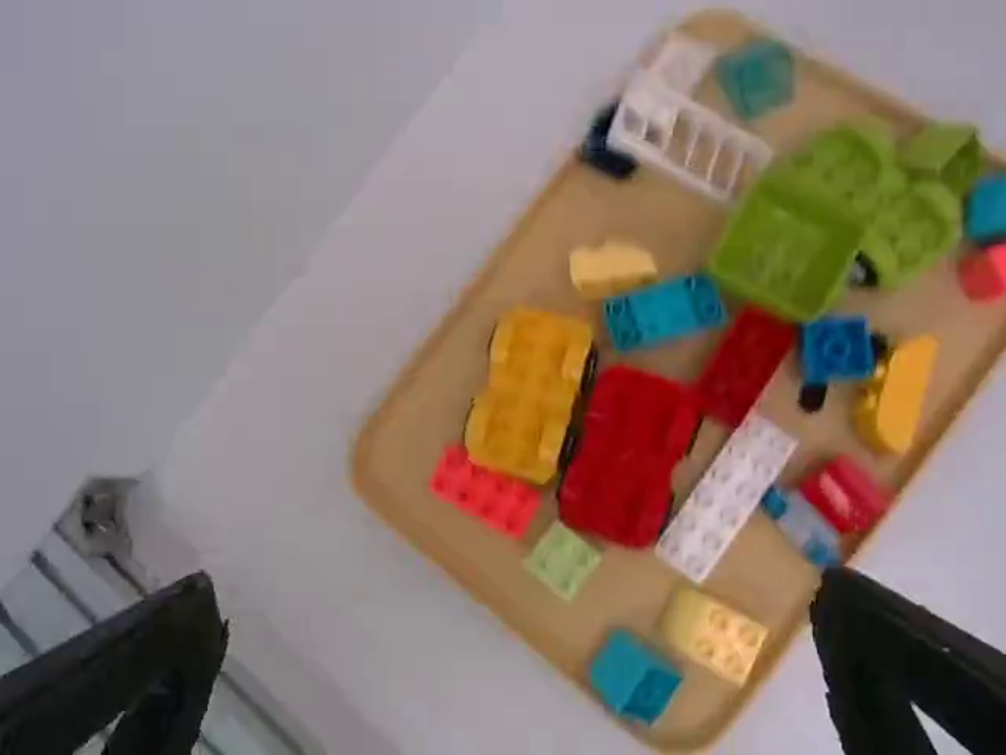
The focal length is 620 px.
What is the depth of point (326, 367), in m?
0.41
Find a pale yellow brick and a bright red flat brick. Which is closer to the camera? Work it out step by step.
Pale yellow brick: at (711, 634), depth ≈ 32.8 cm
Bright red flat brick: at (484, 493), depth ≈ 36.7 cm
Compare the depths: 32.8 < 36.7
Closer to the camera: pale yellow brick
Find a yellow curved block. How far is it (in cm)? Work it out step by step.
Location: (899, 395)
Endpoints: (878, 452), (906, 341)
Apparent size = √((906 - 878)² + (452 - 341)²) = 114 px
Real size ≈ 6.0 cm
Depth = focal length · real size / apparent size = 620 · 6.0 / 114 = 32.6 cm
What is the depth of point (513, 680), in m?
0.36
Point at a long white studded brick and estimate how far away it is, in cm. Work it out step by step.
Location: (726, 496)
Endpoints: (674, 570), (776, 424)
Apparent size = √((776 - 674)² + (570 - 424)²) = 178 px
Real size ≈ 10.0 cm
Depth = focal length · real size / apparent size = 620 · 10.0 / 178 = 34.8 cm
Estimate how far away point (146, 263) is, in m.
0.32
